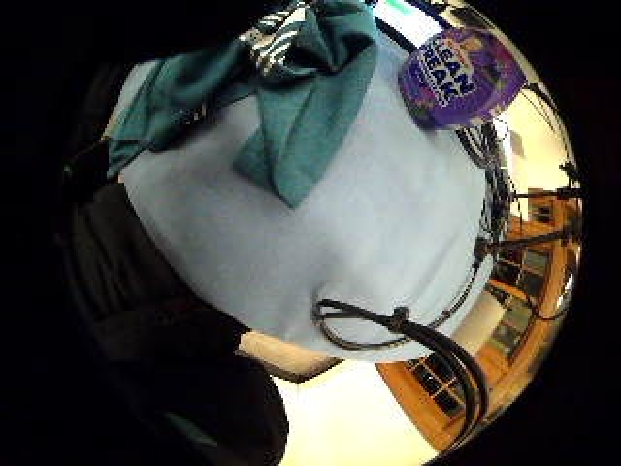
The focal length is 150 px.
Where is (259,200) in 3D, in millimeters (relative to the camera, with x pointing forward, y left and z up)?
(95, 38, 16)

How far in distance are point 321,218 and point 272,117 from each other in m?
0.078

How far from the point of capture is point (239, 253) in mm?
96

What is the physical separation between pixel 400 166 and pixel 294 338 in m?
0.181

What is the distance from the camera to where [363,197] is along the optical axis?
107mm

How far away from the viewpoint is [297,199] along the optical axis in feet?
0.300

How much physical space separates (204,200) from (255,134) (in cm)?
5.8

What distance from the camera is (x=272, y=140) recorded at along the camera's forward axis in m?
0.083

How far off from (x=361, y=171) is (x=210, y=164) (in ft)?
0.364

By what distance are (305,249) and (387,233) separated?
68 mm

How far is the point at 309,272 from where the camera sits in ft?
0.350

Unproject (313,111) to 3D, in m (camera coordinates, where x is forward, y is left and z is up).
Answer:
(0.087, 0.001, 0.079)

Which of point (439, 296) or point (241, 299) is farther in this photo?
point (439, 296)

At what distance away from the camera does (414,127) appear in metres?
0.105

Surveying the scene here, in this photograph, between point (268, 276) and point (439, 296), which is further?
point (439, 296)

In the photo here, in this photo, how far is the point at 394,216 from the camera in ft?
0.371

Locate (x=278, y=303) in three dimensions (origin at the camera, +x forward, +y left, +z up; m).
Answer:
(0.106, 0.029, -0.063)

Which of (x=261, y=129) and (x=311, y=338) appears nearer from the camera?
(x=261, y=129)

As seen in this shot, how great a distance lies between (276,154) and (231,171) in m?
0.034

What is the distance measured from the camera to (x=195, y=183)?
8.4cm

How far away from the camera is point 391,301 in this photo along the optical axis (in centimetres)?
12.4
